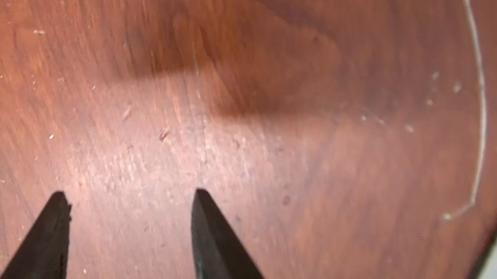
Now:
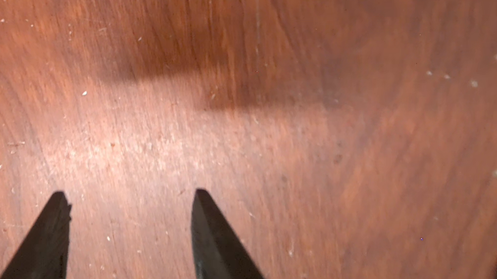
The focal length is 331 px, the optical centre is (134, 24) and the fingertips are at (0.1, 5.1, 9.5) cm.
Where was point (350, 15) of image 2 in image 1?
[281, 64]
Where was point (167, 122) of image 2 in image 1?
[125, 163]
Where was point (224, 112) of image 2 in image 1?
[175, 155]
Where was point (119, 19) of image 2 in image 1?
[74, 70]
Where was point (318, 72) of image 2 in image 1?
[257, 117]
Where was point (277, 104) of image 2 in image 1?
[223, 147]
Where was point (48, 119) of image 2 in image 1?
[22, 160]
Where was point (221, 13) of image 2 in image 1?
[163, 63]
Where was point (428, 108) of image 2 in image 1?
[367, 152]
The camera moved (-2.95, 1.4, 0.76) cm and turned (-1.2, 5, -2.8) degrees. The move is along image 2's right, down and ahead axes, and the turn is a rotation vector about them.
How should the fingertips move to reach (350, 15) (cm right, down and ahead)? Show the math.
Match in image 1: (281, 64)
Lens distortion: small
Corrected for the turn = (281, 64) rotated by (1.2, -5, 2.8) degrees = (245, 62)
Shift in x = 245 - 350 = -105 px
Pixels from centre = 245 - 134 = 111 px
Depth = (focal length * move right - pixels from centre * move ahead) / shift = (331 * (-2.95) - 111 * 0.76) / (-105) = (-976.45 - 84.36) / (-105) = -1060.81 / (-105) = 10.1 cm
Right of the camera = (x - centre x) * depth / focal length = (350 - 134) * 10.1 / 331 = 6.6 cm
Down from the camera = (y - centre y) * depth / focal length = (15 - 24) * 10.1 / 331 = -0.3 cm
Offset = (right, down, depth) - fingertips = (6.6, -0.3, 10.1) - (0.1, 5.1, 9.5) = (6.5, -5.4, 0.6) cm
Between the fingers? no
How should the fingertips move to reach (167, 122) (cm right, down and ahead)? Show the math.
Match in image 1: (125, 163)
Lens distortion: small
Corrected for the turn = (125, 163) rotated by (1.2, -5, 2.8) degrees = (90, 155)
Shift in x = 90 - 167 = -77 px
Pixels from centre = 90 - 134 = -44 px
Depth = (focal length * move right - pixels from centre * move ahead) / shift = (331 * (-2.95) - (-44) * 0.76) / (-77) = (-976.45 - (-33.44)) / (-77) = -943.01 / (-77) = 12.2 cm
Right of the camera: about 1.2 cm
Down from the camera: about 3.4 cm
Offset = (right, down, depth) - fingertips = (1.2, 3.4, 12.2) - (0.1, 5.1, 9.5) = (1.1, -1.7, 2.7) cm
Between the fingers? no
